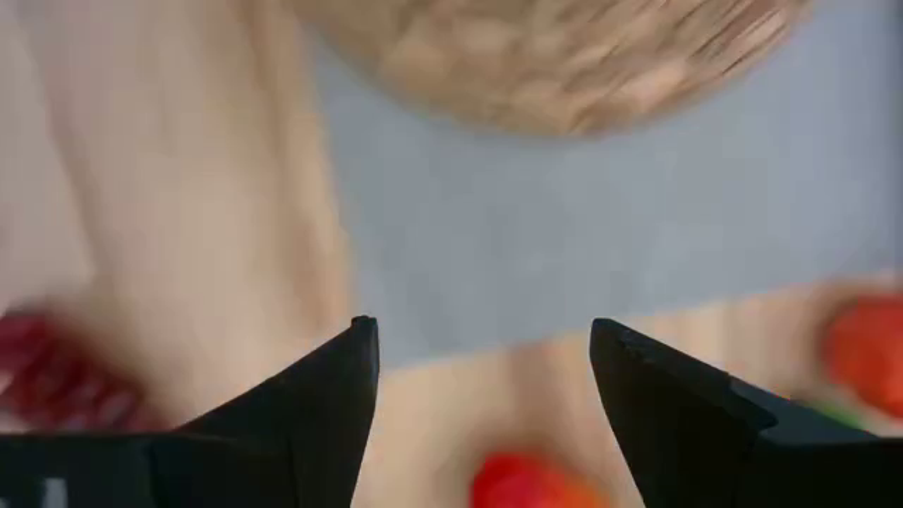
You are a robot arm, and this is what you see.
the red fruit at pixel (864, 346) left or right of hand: right
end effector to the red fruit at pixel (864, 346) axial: 13.7cm
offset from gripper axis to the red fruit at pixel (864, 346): right: 23.5cm / down: 8.8cm
